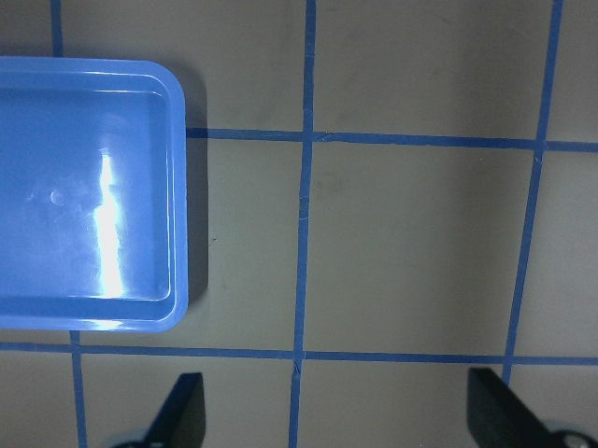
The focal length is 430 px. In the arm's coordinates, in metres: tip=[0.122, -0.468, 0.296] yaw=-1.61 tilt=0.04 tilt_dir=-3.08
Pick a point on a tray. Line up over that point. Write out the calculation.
Tray: at (94, 195)
Spot straight below the gripper: (312, 240)
Error right in the picture ~ -0.222 m
Error up in the picture ~ 0.052 m
Picture right, in the arm's axes = (cos(yaw), sin(yaw)) = (cos(-1.61), sin(-1.61)) = (-0.039, -0.999)
Picture up, in the arm's axes = (-sin(yaw), cos(yaw)) = (0.999, -0.039)
Move = error right * picture right + error up * picture up = -0.222 * (-0.039, -0.999) + 0.052 * (0.999, -0.039) = (0.061, 0.220) m
New position = tip + move = (0.122, -0.468) + (0.061, 0.220) = (0.183, -0.248) m
Distance to move = sqrt(0.061**2 + 0.220**2) = 0.228 m
Already lined up (within 0.02 m)? 0.228 >= 0.02, so no
